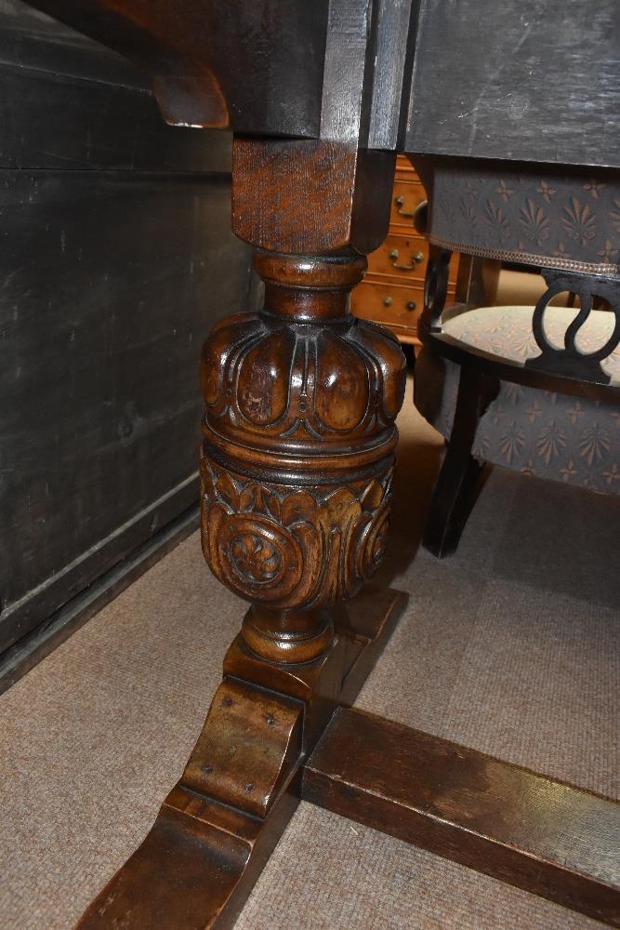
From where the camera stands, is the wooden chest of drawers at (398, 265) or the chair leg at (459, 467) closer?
It's the chair leg.
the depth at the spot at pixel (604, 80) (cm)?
The camera is 128.7 centimetres from the spot at pixel (604, 80).
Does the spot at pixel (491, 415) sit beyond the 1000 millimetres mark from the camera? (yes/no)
Yes.
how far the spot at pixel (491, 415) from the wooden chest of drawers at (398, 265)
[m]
About 1.309 metres apart.
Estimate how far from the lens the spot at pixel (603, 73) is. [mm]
Estimated at 1285 millimetres.
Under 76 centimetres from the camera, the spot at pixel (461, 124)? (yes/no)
No.
